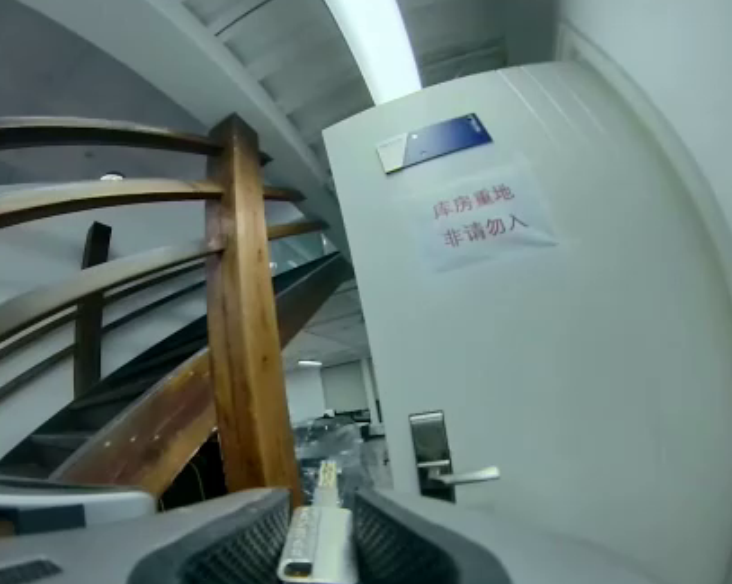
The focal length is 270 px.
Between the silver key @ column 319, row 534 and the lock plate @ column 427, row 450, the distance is 18.6 in.
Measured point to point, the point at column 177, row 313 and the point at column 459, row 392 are 88.0 in apart.
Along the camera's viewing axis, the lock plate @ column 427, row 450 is 18.8 in out.
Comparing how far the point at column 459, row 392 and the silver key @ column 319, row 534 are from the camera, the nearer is the silver key @ column 319, row 534.
